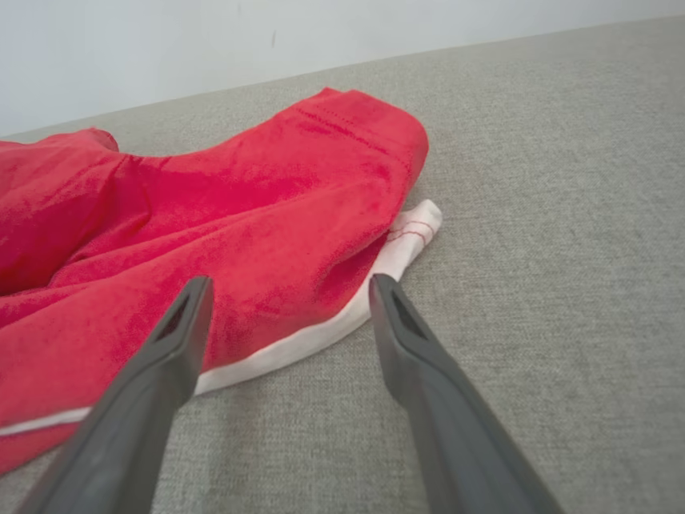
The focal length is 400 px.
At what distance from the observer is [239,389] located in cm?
12.7

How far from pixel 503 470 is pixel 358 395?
65mm

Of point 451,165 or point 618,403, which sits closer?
point 618,403

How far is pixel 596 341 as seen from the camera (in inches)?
4.94

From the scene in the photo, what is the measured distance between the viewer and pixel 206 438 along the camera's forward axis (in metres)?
0.117

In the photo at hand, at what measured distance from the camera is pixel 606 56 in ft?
0.898

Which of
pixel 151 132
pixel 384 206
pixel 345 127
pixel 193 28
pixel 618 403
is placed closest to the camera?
pixel 618 403

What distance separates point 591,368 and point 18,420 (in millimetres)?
183

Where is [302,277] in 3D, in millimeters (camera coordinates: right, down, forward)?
(-13, 7, 128)

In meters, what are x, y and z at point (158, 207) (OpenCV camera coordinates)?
(-0.088, -0.024, 0.182)

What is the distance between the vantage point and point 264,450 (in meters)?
0.113

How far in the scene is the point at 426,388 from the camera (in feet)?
0.249

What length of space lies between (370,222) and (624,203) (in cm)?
10.5

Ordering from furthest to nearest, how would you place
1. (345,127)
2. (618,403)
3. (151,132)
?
(151,132) > (345,127) > (618,403)

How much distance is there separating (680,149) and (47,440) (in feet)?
0.934

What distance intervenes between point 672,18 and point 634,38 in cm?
6.9

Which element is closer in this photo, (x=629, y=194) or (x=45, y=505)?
(x=45, y=505)

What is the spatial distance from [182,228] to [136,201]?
25 millimetres

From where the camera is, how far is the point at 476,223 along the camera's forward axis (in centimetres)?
16.6

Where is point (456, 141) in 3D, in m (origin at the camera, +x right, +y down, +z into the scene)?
(0.059, -0.060, 0.213)

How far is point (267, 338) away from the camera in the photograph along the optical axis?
129 mm

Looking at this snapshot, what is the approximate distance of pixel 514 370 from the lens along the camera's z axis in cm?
12.2

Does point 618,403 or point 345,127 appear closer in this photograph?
point 618,403
